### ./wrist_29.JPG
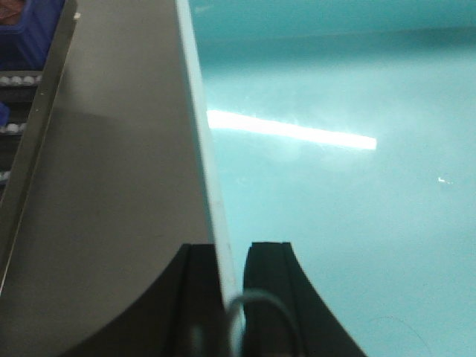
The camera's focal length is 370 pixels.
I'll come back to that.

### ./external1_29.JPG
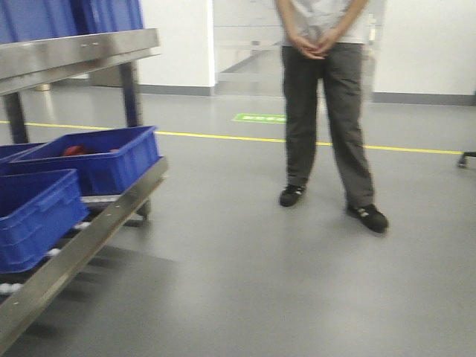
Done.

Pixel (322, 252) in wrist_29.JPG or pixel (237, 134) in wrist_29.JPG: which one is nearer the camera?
pixel (322, 252) in wrist_29.JPG

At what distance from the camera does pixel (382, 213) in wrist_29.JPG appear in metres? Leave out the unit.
0.212

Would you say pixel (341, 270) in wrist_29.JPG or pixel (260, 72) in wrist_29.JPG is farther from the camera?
pixel (260, 72) in wrist_29.JPG

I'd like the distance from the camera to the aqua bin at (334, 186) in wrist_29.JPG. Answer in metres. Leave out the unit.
0.216

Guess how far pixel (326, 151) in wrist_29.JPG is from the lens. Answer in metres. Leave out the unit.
0.232

